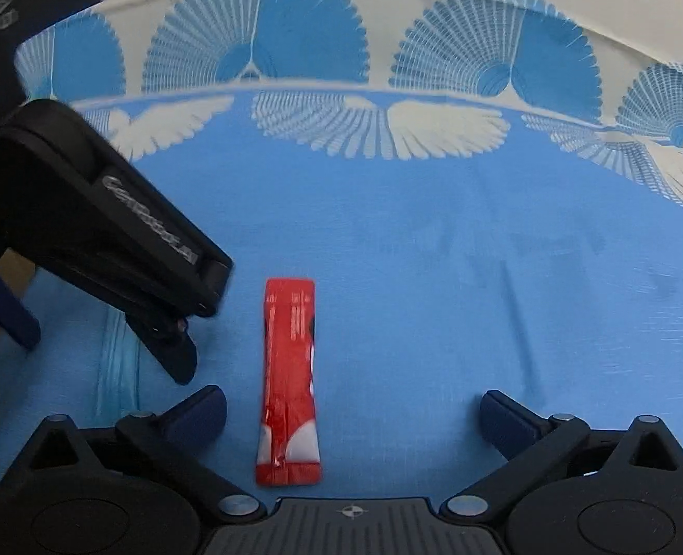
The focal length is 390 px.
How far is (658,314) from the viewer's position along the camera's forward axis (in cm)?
16.5

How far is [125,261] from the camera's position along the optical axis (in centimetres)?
9.6

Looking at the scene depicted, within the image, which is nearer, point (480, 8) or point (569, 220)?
point (569, 220)

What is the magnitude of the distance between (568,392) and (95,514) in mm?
164

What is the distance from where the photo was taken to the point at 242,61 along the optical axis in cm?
38.1

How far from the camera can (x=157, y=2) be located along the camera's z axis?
0.337 m

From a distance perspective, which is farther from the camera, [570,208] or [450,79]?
[450,79]

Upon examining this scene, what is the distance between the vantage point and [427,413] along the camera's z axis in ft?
0.446

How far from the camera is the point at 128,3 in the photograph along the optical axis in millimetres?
333

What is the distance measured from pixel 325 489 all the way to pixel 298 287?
96 mm

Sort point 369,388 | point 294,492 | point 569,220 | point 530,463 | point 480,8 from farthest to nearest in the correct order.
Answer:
1. point 480,8
2. point 569,220
3. point 369,388
4. point 294,492
5. point 530,463

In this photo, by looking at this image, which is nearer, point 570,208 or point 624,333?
point 624,333

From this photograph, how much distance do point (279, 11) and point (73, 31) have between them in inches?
11.23

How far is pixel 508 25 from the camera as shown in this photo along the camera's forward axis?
0.343 meters

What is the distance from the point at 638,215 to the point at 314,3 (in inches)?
14.88

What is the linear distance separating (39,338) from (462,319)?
220 millimetres

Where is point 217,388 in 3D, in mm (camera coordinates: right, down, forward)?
(-45, 39, 131)

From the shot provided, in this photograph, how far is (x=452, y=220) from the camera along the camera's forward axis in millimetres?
226

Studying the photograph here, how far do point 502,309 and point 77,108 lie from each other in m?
0.544

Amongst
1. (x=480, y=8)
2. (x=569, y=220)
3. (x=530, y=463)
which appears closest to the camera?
(x=530, y=463)

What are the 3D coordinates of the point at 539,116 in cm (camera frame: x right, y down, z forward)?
(22.3, -18.7, 37.6)

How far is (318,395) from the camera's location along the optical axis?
14.3cm

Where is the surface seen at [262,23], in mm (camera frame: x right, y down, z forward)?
(-90, -283, 359)
